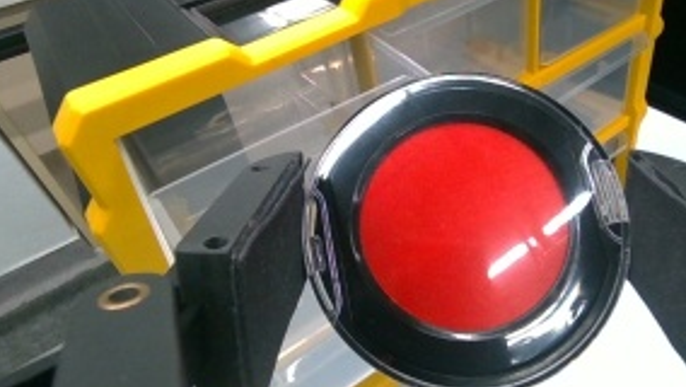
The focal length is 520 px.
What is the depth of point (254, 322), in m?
0.072
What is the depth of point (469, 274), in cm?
8.1
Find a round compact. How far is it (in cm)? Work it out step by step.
Pixel: (464, 230)
Endpoints: (305, 235), (626, 235)
Size in pixels = 626 - 305 = 321 px
Real size ~ 5.1 cm
Depth = focal length * real size / size in pixels = 520 * 5.1 / 321 = 8.3 cm
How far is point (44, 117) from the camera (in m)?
1.268
